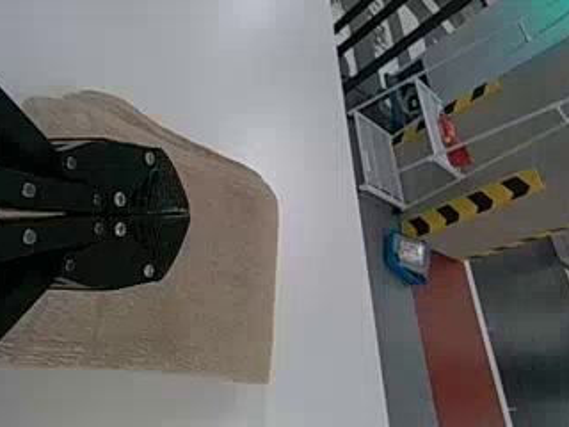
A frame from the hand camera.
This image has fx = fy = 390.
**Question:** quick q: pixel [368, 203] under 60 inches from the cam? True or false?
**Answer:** false

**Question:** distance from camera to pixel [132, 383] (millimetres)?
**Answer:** 251

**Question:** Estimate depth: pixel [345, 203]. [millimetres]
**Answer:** 504

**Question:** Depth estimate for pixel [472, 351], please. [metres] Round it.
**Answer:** 2.42

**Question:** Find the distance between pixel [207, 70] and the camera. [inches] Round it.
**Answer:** 17

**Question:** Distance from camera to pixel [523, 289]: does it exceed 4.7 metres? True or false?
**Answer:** false

